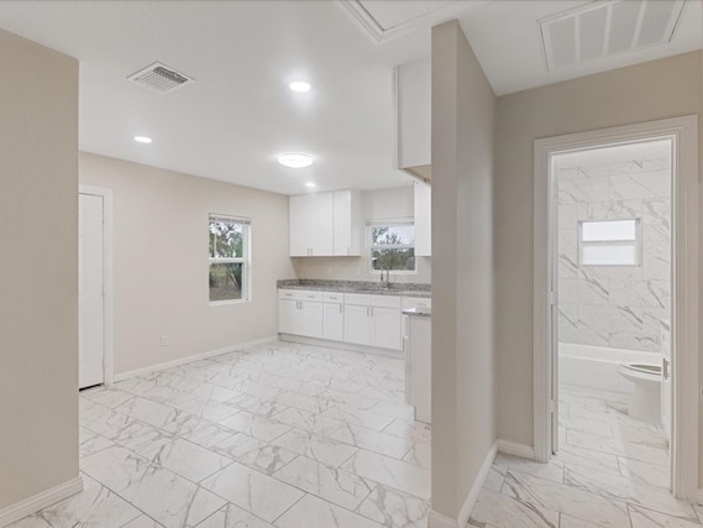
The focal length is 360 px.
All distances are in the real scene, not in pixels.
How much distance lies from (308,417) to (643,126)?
3.11 metres

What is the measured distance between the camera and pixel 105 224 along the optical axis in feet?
12.7

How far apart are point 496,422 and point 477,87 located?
7.20 ft

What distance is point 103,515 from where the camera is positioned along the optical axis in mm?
1856

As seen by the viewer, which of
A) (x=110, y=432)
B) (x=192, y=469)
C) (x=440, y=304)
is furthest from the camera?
(x=110, y=432)

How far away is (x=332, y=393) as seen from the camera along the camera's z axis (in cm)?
369

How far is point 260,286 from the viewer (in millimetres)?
5864

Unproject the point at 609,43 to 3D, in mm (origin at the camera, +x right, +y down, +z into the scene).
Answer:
(1355, -1157, 1951)

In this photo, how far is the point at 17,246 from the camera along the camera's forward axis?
1782mm

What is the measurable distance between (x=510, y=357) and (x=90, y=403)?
3741mm

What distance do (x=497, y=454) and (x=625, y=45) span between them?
257cm

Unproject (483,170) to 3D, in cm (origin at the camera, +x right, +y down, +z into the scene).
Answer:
(80, -57, 223)

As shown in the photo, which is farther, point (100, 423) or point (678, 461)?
point (100, 423)

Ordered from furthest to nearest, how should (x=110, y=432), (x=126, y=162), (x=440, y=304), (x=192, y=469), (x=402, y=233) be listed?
(x=402, y=233), (x=126, y=162), (x=110, y=432), (x=192, y=469), (x=440, y=304)

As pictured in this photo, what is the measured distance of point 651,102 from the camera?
2.15 meters

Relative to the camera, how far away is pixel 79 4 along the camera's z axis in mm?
1603

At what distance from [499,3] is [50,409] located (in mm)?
3032

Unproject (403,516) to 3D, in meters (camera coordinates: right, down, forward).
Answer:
(0.27, 1.32, 1.90)

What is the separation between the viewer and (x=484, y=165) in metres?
2.26

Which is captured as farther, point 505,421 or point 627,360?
point 627,360

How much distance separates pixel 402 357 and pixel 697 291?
11.6 ft

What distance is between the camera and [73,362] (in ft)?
6.55

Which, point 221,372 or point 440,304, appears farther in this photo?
point 221,372
